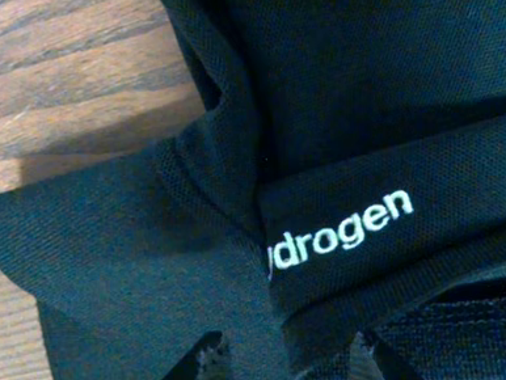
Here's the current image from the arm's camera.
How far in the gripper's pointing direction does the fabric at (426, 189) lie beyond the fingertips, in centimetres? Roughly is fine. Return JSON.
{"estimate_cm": 2}
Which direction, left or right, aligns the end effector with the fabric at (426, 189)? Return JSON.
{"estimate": "right"}
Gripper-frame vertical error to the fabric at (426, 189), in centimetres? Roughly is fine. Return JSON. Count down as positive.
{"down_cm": -3}
